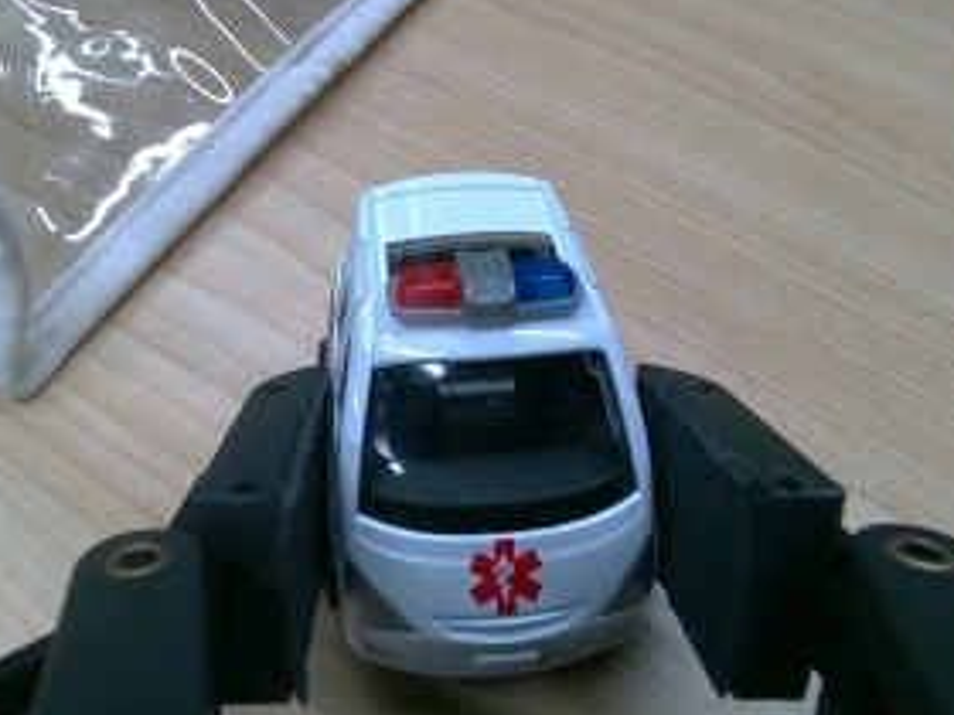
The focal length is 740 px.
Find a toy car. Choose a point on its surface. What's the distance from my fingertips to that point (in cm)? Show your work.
Where the fingertips would meet: pixel (476, 413), depth ≈ 11.2 cm
Toy car: pixel (492, 451), depth ≈ 7.9 cm
Forward = object depth - fingertip depth = 7.9 - 11.2 = -3.3 cm
Right of the fingertips ≈ -0.1 cm
Down from the fingertips ≈ 0.2 cm
Distance = √(forward² + right² + down²) = √((-3.3)² + (-0.1)² + 0.2²) = 3.3 cm
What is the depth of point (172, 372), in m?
0.13
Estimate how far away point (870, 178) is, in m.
0.16
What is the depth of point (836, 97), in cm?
17.6
